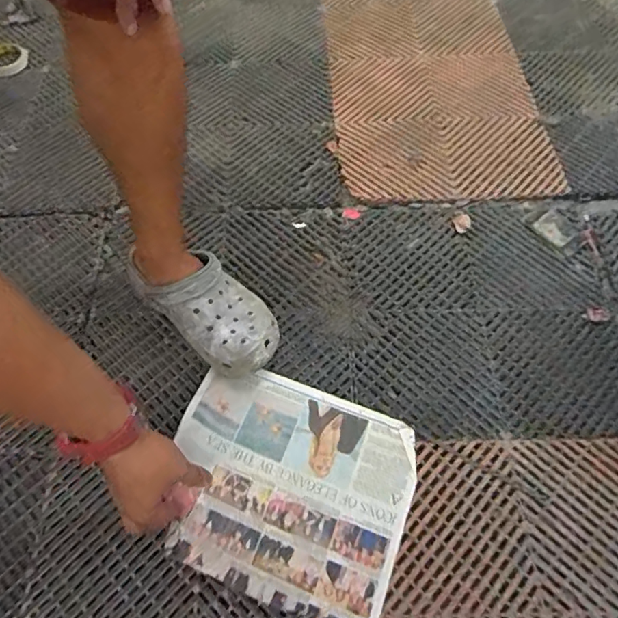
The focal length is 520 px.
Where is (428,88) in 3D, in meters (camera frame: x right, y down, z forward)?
(0.243, -0.451, 1.056)

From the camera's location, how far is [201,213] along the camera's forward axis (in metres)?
0.888

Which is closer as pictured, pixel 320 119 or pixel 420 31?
pixel 320 119

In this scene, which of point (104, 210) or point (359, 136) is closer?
point (104, 210)

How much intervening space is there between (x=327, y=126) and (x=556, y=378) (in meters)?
0.611

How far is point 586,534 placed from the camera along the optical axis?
0.637 meters

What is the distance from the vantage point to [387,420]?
70.2 cm

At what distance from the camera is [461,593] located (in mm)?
606

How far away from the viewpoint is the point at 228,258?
0.849 m

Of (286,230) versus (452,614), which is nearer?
(452,614)

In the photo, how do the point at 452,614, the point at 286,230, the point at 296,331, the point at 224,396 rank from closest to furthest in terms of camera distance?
the point at 452,614 → the point at 224,396 → the point at 296,331 → the point at 286,230

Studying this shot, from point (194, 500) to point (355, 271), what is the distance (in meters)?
0.417

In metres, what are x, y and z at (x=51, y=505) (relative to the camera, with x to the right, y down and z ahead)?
(-0.326, 0.249, 0.646)

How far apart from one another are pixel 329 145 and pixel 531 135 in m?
0.386

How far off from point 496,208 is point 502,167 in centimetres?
10.6

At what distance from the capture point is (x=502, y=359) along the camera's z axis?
2.466ft

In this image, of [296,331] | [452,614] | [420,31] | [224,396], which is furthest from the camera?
[420,31]

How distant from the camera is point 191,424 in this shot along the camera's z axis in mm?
662

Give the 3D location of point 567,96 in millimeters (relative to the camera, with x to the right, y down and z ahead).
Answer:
(512, -421, 1031)

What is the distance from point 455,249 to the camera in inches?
33.47

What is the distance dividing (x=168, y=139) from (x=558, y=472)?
0.634m

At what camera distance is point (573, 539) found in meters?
0.634

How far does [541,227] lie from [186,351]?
2.002 feet
